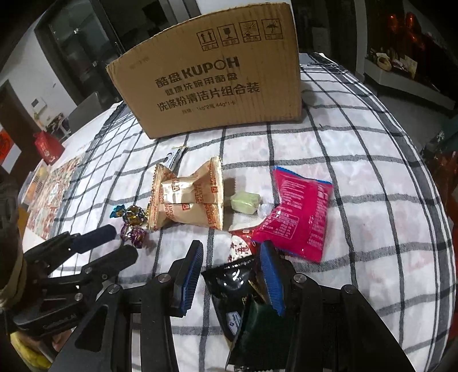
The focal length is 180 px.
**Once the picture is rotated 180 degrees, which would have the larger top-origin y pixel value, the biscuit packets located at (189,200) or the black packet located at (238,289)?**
the biscuit packets

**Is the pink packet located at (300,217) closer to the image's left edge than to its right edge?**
no

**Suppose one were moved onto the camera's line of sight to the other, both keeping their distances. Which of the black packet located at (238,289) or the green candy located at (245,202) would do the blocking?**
the black packet

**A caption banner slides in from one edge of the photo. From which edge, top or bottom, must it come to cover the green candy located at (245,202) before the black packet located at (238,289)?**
top

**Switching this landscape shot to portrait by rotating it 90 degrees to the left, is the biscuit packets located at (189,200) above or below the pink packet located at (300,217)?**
below

